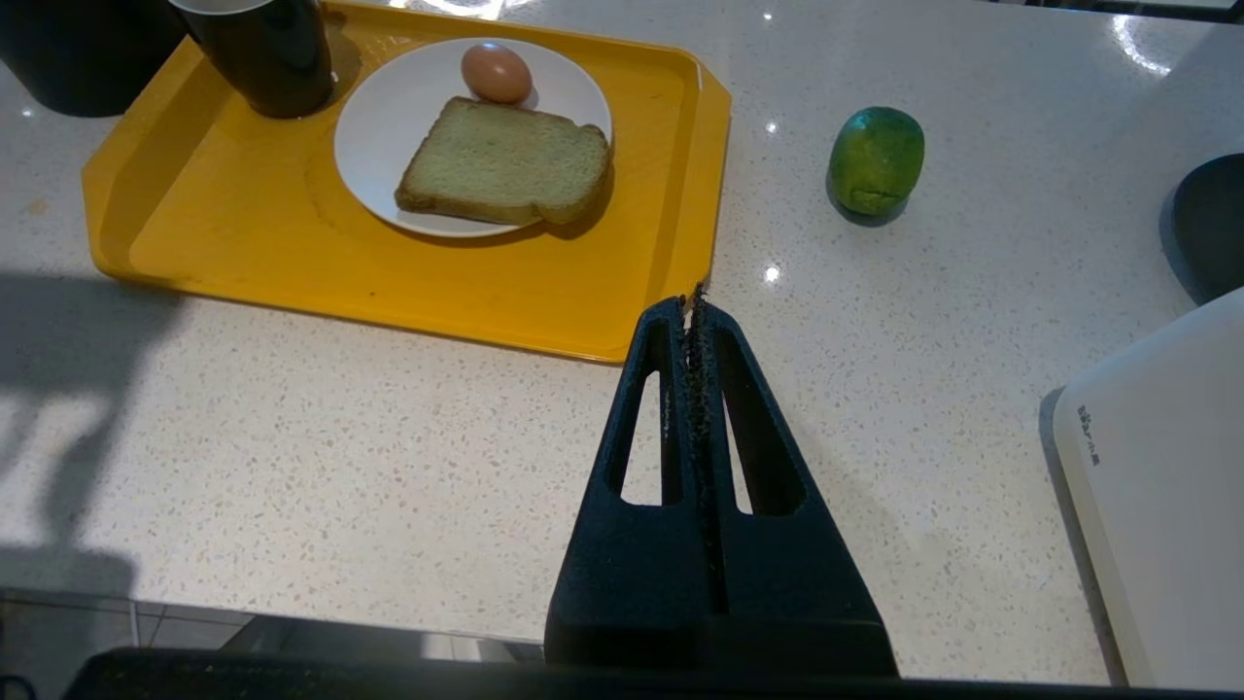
(1) Which is narrower when measured in real life, the bread near (507,166) or the lime near (879,147)?
Solution: lime
(2) Which way must the bread near (507,166) move to reach the white appliance near (1151,409), left or right?
Solution: right
(3) Pretend the robot grabs the egg near (494,69) and brings it to the lime near (879,147). Does the gripper carry it left or right in the frame?
Solution: right
(4) Does the egg near (494,69) measure wider than 0.1 m? Return a boolean.
Solution: false
(5) Moving the white appliance near (1151,409) toward the lime near (879,147): up or down, as seen in the picture?
Solution: up
(6) Does the white appliance near (1151,409) have to move farther from or closer to the camera to get to the egg near (494,69)?
Solution: farther
